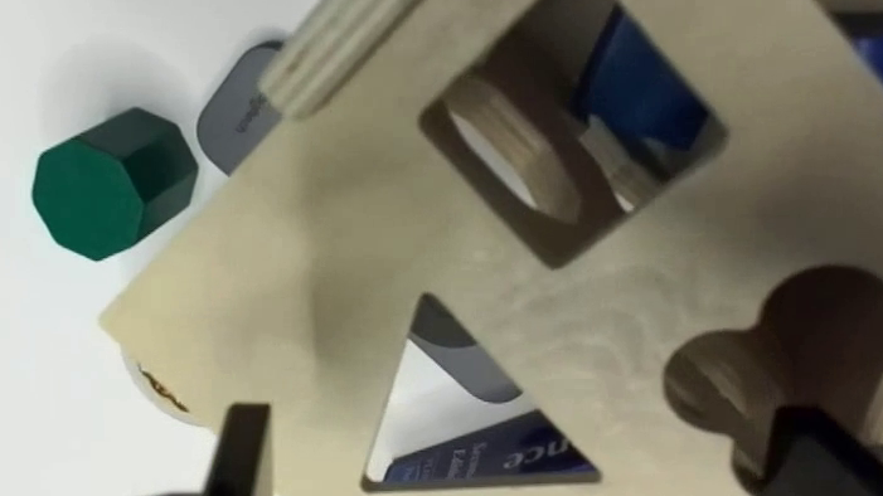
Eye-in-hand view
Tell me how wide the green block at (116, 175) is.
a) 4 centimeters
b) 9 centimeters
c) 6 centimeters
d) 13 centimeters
a
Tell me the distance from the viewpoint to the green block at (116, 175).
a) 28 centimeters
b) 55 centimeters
a
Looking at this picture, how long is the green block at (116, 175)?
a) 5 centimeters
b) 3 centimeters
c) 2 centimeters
a
